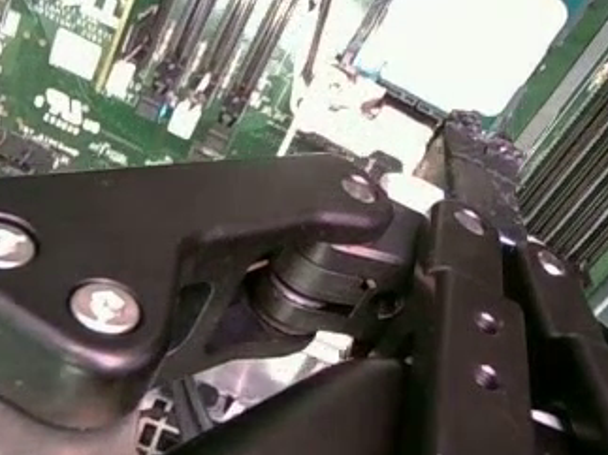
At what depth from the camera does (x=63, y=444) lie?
72 mm

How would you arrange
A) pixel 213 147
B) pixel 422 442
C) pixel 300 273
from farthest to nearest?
1. pixel 213 147
2. pixel 300 273
3. pixel 422 442

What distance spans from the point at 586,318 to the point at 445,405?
4.7 cm

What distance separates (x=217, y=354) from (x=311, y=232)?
2.1 cm

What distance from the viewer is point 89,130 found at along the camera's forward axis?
24.7cm

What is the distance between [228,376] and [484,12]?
0.192 meters

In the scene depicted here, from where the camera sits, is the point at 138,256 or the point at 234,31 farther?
the point at 234,31

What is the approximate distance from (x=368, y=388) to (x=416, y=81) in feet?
0.470

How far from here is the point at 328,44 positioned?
213 mm

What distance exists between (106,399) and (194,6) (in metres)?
0.162

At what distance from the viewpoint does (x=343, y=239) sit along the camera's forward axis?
10.8 cm

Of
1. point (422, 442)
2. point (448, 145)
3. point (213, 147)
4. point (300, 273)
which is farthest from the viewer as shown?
point (213, 147)

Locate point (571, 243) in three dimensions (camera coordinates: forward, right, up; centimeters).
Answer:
(23.9, 8.8, -0.5)

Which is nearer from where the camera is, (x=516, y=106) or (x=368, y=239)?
(x=368, y=239)

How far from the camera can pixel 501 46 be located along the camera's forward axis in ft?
0.654

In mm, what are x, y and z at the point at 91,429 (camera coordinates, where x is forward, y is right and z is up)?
(74, -20, -19)

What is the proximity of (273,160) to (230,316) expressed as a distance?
0.077ft

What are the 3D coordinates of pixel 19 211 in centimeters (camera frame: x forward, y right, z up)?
(8.0, -2.8, 0.2)

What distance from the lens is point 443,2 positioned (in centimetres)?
19.6

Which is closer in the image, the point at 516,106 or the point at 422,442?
the point at 422,442

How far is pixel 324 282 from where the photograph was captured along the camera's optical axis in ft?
0.358

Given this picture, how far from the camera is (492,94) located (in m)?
0.208

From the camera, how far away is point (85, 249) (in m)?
0.079
